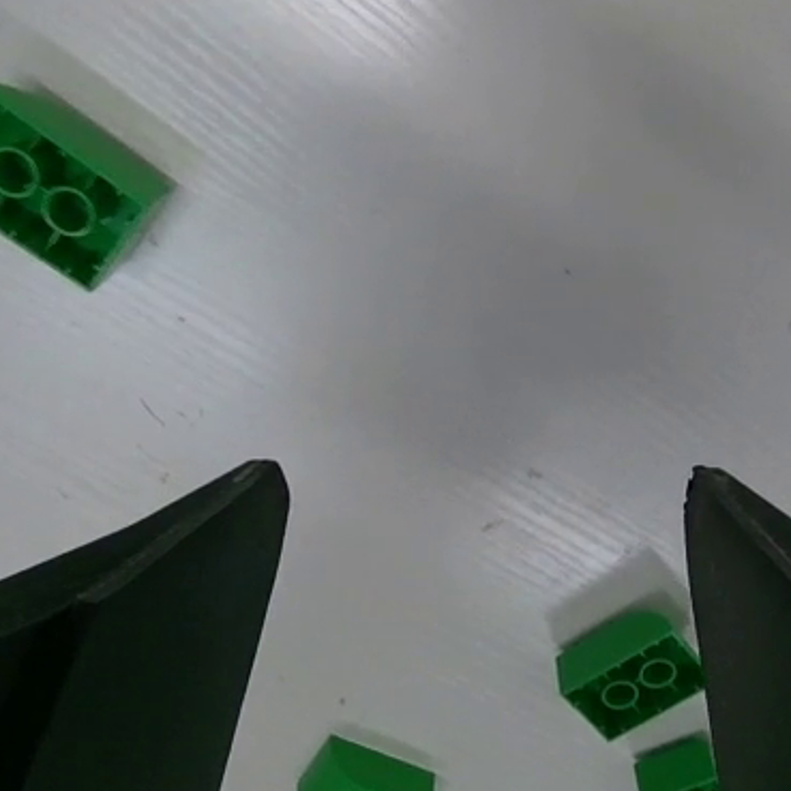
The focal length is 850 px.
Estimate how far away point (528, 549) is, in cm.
29.6
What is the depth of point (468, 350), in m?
0.262
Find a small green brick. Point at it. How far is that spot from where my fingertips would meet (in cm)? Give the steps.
Where the fingertips would meet: pixel (471, 483), depth: about 14.9 cm
Small green brick: pixel (56, 183), depth: about 21.4 cm
Forward = object depth - fingertip depth = 21.4 - 14.9 = 6.5 cm
Right of the fingertips: about -10.9 cm
Down from the fingertips: about -6.9 cm
Distance = sqrt(forward^2 + right^2 + down^2) = sqrt(6.5^2 + (-10.9)^2 + (-6.9)^2) = 14.4 cm
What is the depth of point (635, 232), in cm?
24.8
